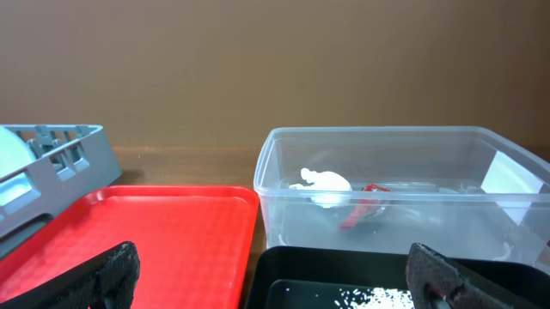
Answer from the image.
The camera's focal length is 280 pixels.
Should you shift left or right to be lined up with the shallow black rectangular tray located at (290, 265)?
Answer: Right for the shallow black rectangular tray.
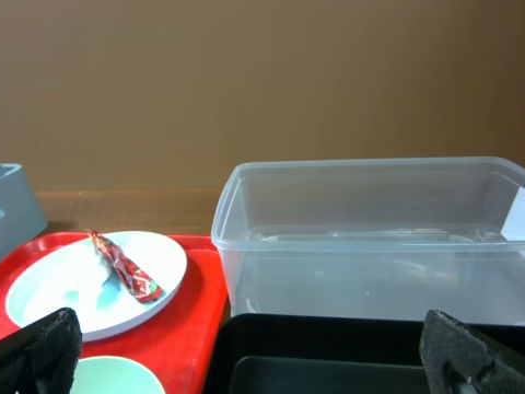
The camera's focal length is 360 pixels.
Should you shift left or right to be lined up with the shallow black rectangular tray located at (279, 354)?
Answer: Right for the shallow black rectangular tray.
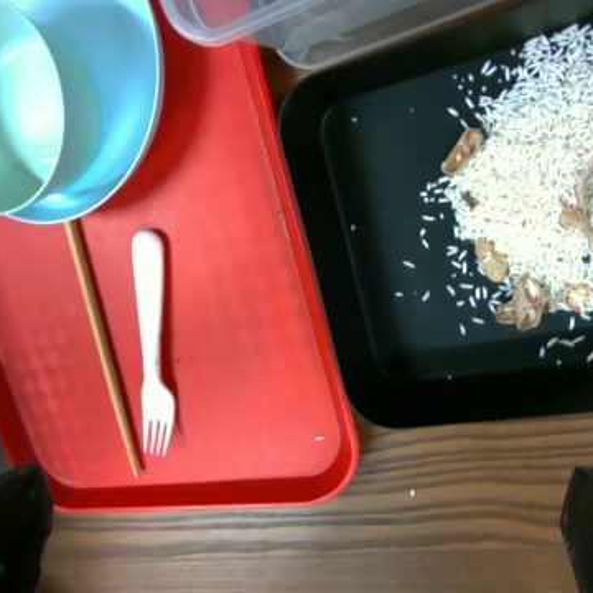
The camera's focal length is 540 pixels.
Should you shift left or right to be lined up with the shallow black rectangular tray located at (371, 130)?
Answer: Right for the shallow black rectangular tray.
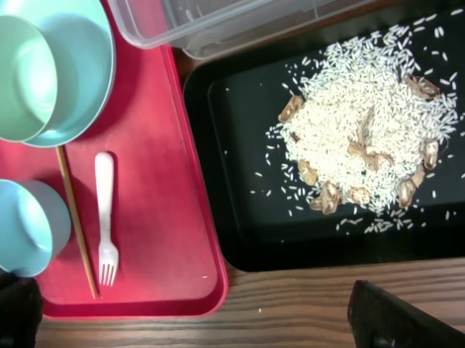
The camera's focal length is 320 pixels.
Should you shift left or right to be lined up with the pale green round bowl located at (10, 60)?
Answer: Left for the pale green round bowl.
